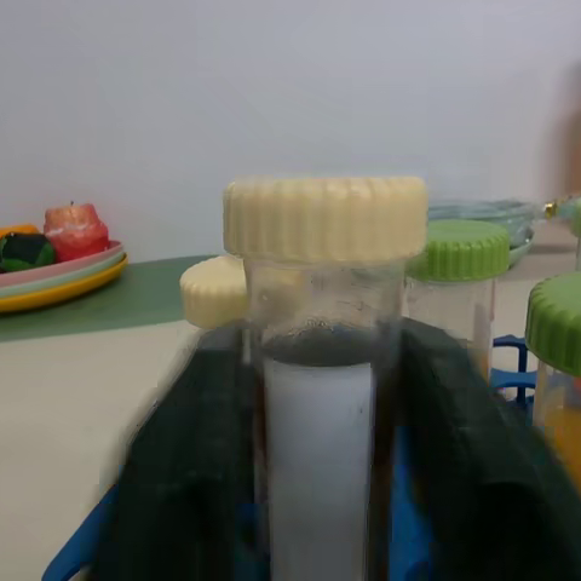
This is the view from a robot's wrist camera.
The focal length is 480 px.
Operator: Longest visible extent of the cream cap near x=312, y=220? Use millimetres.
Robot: It comes to about 34 mm.
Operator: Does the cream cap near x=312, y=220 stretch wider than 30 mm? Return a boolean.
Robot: False
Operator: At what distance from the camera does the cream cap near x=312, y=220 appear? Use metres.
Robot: It's 0.072 m away.
